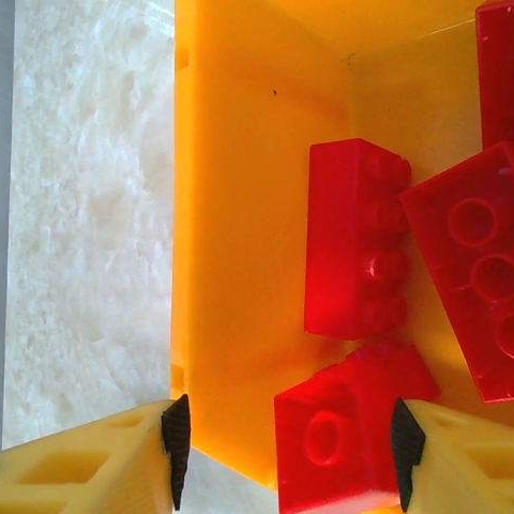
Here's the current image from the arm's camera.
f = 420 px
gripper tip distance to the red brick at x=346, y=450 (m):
0.030
